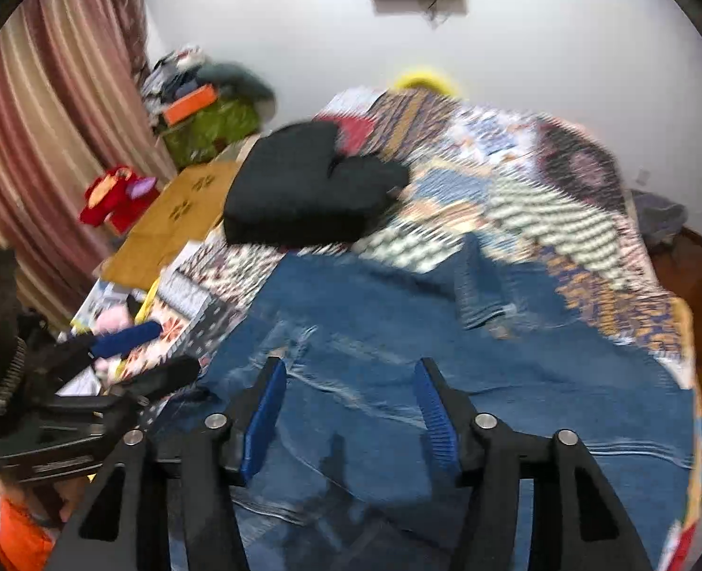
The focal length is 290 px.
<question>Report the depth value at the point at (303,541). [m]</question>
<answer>Looks like 0.130 metres.</answer>
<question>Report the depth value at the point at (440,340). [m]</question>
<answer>Looks like 0.272 metres.</answer>
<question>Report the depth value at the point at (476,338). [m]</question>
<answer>Looks like 0.267 metres.</answer>
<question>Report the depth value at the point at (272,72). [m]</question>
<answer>Looks like 1.272 metres.</answer>
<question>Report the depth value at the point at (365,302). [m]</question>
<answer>Looks like 0.310 metres.</answer>
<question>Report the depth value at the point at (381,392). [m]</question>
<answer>Looks like 0.238 metres.</answer>
